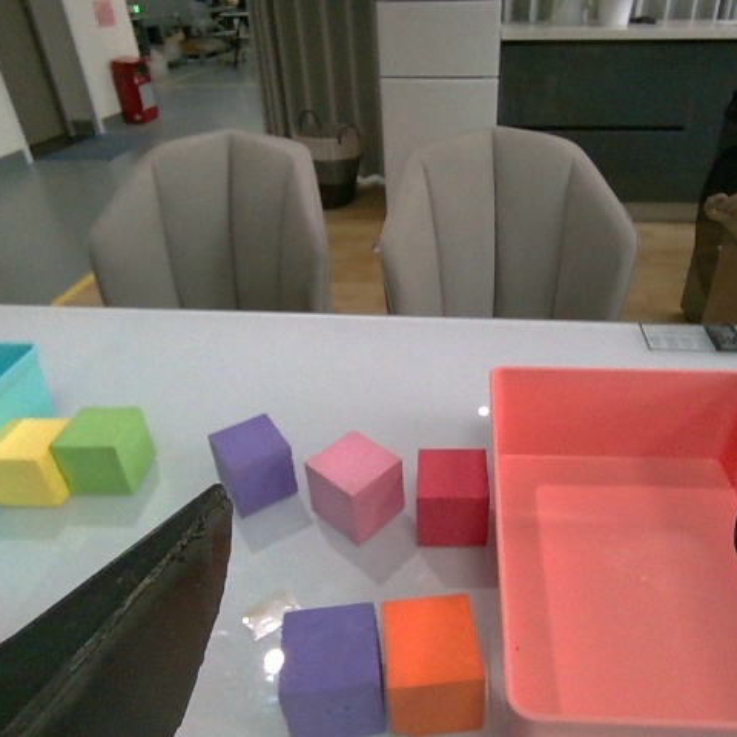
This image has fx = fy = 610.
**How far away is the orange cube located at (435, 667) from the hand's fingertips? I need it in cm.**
Around 31.5 cm, I'd say.

